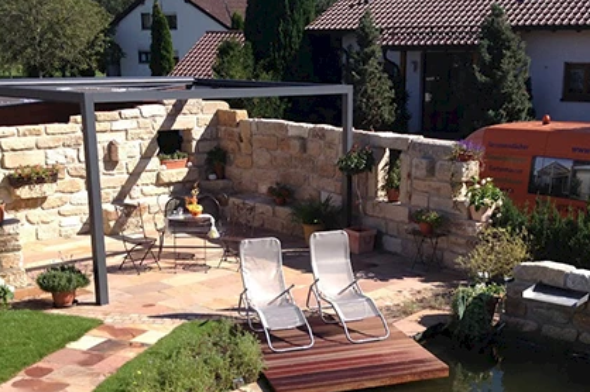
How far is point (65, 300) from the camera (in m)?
9.55
